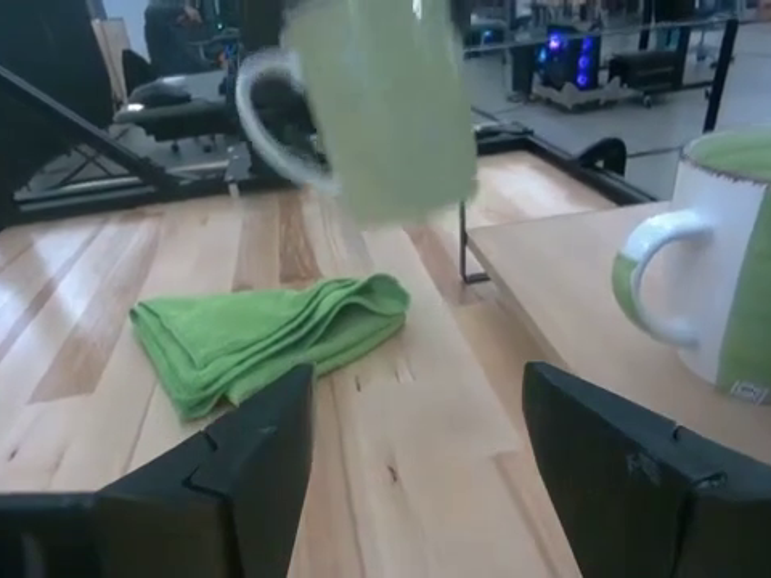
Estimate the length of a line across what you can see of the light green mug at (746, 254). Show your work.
Actual size ≈ 12.3 cm
Endpoints: (746, 130), (746, 400)
Size in pixels = 400 - 130 = 270 px
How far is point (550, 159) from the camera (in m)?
0.689
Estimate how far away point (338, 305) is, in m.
0.359
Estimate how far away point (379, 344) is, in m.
0.375
